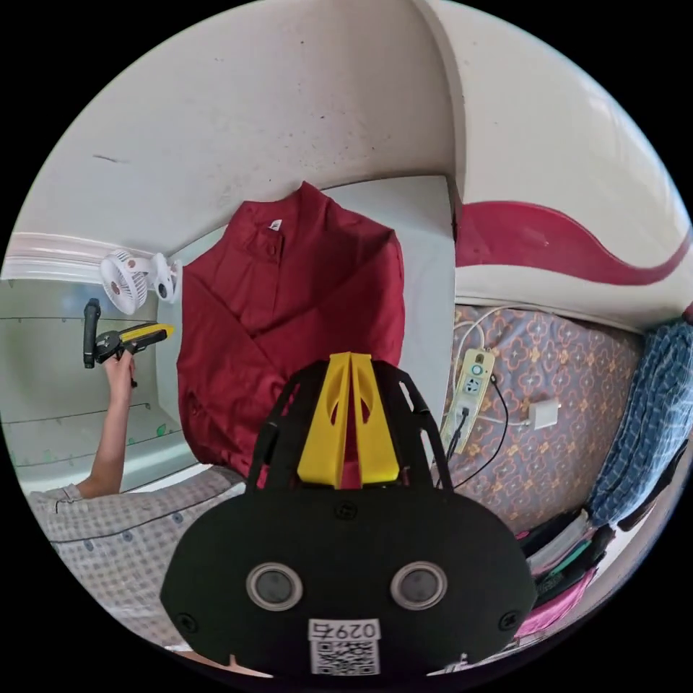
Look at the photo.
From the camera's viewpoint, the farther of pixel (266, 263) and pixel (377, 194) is pixel (266, 263).
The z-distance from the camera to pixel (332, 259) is 282mm.
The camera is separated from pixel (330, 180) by 285mm.
